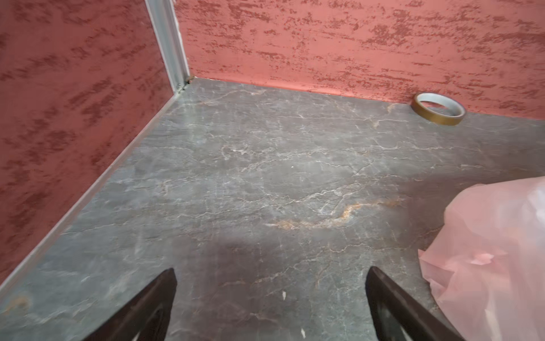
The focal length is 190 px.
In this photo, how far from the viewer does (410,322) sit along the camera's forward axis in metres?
0.063

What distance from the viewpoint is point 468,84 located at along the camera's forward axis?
391 mm

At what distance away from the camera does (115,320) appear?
61 millimetres

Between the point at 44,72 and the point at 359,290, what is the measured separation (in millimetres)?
407

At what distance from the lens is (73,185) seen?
268mm

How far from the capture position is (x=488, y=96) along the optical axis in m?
0.401

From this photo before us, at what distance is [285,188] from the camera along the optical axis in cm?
25.1

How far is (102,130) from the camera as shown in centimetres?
30.0

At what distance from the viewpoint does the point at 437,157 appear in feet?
0.997

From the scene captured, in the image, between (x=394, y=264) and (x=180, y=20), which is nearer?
(x=394, y=264)

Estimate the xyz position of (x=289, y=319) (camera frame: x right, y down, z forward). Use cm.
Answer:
(1.6, 12.0, 16.4)

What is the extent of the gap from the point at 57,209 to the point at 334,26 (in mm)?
512

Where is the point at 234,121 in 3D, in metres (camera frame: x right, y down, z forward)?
(-0.065, -0.079, 0.338)

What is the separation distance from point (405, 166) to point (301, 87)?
26.7cm

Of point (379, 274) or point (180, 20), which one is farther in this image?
point (180, 20)

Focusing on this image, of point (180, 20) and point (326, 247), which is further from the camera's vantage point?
point (180, 20)

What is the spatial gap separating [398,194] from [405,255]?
7.8 cm

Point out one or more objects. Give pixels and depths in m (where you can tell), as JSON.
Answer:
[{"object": "tape roll", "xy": [439, 108], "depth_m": 0.399}, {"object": "bag", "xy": [496, 250]}]
